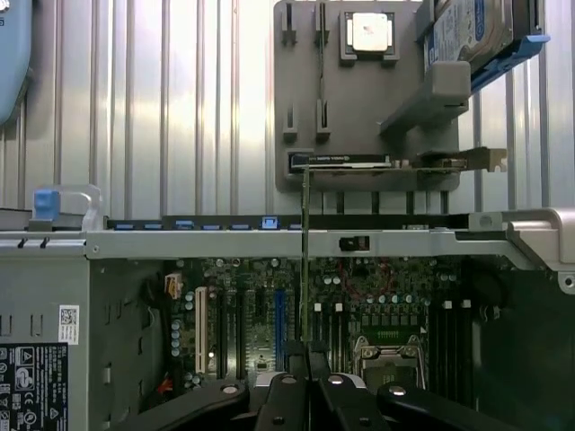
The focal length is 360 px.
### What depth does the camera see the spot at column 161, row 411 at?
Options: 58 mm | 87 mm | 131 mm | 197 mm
87 mm

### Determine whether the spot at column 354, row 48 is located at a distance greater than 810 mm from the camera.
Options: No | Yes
No

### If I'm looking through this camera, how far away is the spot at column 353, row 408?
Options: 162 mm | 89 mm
89 mm

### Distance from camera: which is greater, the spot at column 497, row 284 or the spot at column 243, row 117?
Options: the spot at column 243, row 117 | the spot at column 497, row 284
the spot at column 243, row 117

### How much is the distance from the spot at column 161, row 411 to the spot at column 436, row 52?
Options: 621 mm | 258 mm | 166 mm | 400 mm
400 mm

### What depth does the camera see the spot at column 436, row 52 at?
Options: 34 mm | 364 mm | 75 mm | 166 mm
364 mm

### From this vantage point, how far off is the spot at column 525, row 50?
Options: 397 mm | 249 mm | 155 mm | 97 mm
249 mm

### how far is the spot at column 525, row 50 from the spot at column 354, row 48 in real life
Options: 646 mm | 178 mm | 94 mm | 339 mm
178 mm

